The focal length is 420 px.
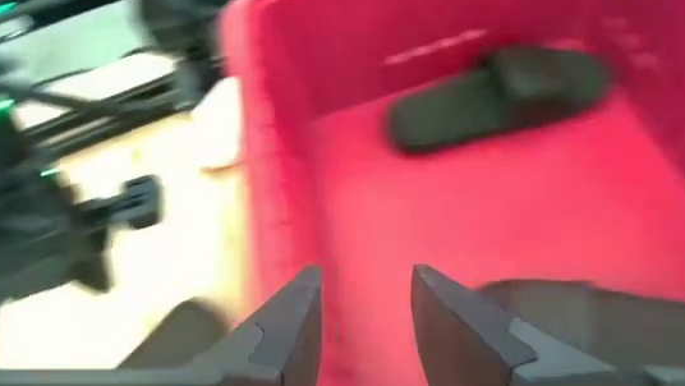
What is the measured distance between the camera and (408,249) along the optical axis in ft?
1.571

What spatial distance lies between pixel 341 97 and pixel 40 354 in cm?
50.2

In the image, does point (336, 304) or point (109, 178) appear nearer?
point (336, 304)

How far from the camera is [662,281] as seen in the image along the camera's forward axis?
0.411 meters

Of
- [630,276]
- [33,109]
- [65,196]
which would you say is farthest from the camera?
[33,109]

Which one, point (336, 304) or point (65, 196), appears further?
point (336, 304)

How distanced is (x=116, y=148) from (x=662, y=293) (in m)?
0.729

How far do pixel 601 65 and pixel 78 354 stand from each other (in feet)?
2.407

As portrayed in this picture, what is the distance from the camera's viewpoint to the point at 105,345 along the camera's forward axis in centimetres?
48.4

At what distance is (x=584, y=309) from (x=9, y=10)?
1.056 meters

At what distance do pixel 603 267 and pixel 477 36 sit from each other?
31.1 centimetres

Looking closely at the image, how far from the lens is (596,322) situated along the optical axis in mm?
353

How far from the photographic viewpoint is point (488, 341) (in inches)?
2.61

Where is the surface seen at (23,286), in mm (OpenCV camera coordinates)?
(-221, 65, 279)

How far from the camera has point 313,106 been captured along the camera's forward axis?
0.581 meters

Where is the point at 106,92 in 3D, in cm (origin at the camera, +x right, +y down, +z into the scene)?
(-39.9, -17.0, 69.6)

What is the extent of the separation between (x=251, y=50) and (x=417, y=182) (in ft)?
0.813

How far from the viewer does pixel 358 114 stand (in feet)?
1.930

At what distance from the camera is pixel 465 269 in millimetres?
455

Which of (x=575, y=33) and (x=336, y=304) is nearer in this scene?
(x=336, y=304)

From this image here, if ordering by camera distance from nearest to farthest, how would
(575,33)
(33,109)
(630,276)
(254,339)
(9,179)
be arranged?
(254,339), (9,179), (630,276), (575,33), (33,109)

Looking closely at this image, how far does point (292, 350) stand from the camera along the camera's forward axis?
2.47 inches

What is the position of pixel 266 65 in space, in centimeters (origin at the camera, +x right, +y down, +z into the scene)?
(-7.7, -12.8, 42.3)
